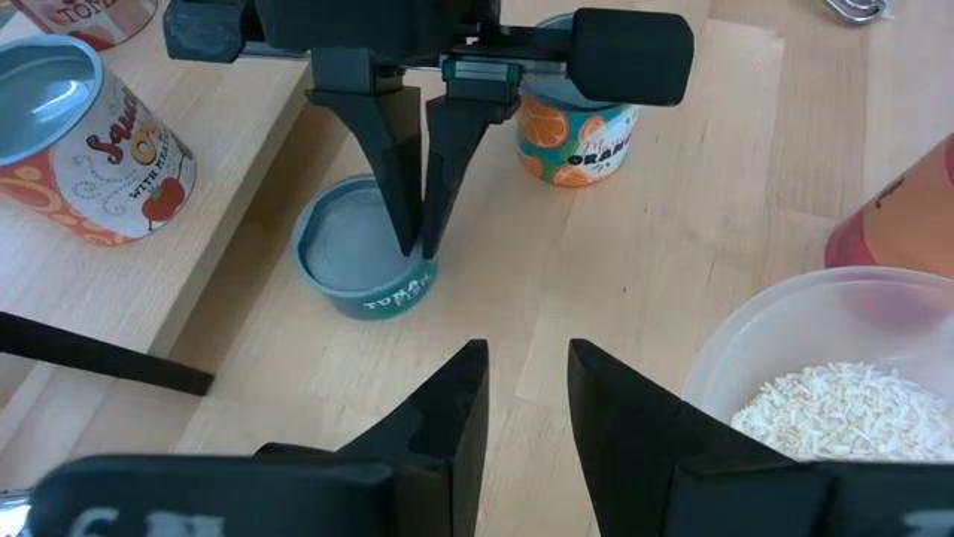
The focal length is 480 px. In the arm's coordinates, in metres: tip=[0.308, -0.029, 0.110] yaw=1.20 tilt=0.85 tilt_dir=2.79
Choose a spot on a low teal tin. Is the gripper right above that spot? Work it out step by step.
Low teal tin: pixel (358, 261)
Spot straight below the gripper: (511, 443)
Gap right in the image ≈ -0.068 m
Gap up in the image ≈ 0.075 m
Image right, in the arm's axes = (cos(yaw), sin(yaw)) = (cos(1.20), sin(1.20)) = (0.362, 0.932)
Image up, in the arm's axes = (-sin(yaw), cos(yaw)) = (-0.932, 0.362)
Move = gap right · image right + gap up · image up = -0.068 · (0.362, 0.932) + 0.075 · (-0.932, 0.362) = (-0.095, -0.036) m
Goal = tip + move = (0.308, -0.029) + (-0.095, -0.036) = (0.213, -0.065) m
Length of the move = √((-0.095)² + (-0.036)²) = 0.102 m
Lined up (within 0.02 m)? 0.102 ≥ 0.02, so no
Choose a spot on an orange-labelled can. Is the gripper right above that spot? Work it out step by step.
Orange-labelled can: pixel (574, 134)
Spot straight below the gripper: (511, 443)
Gap right in the image ≈ 0.032 m
Gap up in the image ≈ 0.129 m
Image right, in the arm's axes = (cos(yaw), sin(yaw)) = (cos(1.20), sin(1.20)) = (0.362, 0.932)
Image up, in the arm's axes = (-sin(yaw), cos(yaw)) = (-0.932, 0.362)
Move = gap right · image right + gap up · image up = 0.032 · (0.362, 0.932) + 0.129 · (-0.932, 0.362) = (-0.109, 0.077) m
Goal = tip + move = (0.308, -0.029) + (-0.109, 0.077) = (0.199, 0.048) m
Length of the move = √((-0.109)² + 0.077²) = 0.133 m
Lined up (within 0.02 m)? 0.133 ≥ 0.02, so no
